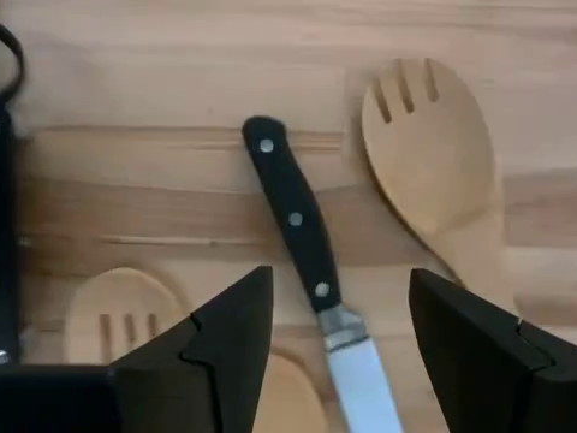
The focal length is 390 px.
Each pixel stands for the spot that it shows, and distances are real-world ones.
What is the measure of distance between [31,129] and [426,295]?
0.21 meters

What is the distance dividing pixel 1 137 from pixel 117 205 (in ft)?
0.19

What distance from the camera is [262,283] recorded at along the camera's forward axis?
9.2 centimetres

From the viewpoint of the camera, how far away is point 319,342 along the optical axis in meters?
0.22

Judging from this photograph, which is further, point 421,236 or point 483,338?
point 421,236

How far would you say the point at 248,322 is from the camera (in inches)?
2.98

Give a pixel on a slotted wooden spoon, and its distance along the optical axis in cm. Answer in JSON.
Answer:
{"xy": [428, 162], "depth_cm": 20.5}

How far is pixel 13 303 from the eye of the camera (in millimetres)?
196

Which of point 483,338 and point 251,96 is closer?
point 483,338

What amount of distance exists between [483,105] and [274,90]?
0.11 metres

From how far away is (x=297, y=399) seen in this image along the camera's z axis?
0.22m

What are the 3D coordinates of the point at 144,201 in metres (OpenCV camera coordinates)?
(-0.076, -0.008, 0.209)

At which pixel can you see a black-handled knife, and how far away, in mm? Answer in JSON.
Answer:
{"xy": [308, 271], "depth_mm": 201}

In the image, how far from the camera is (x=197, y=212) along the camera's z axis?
0.690 ft

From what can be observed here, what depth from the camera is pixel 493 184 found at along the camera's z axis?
0.21m

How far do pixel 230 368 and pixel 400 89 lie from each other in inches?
6.97

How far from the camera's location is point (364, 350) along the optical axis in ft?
0.71

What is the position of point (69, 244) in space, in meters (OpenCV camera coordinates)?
(-0.117, 0.015, 0.211)
